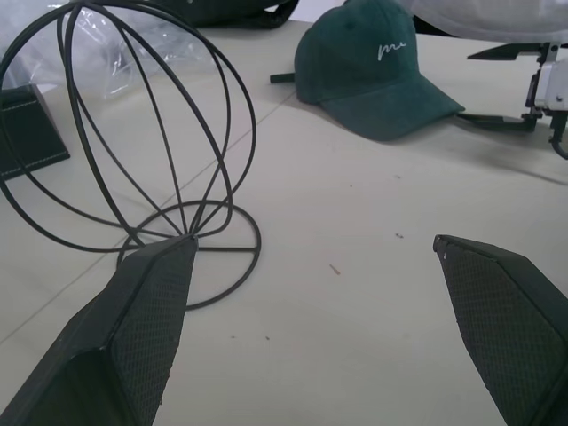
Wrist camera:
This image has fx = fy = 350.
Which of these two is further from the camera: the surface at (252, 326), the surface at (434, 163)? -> surface at (434, 163)
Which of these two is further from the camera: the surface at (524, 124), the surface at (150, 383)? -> surface at (524, 124)
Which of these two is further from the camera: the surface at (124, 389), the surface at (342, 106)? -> surface at (342, 106)
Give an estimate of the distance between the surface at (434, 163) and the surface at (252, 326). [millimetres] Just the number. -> 251
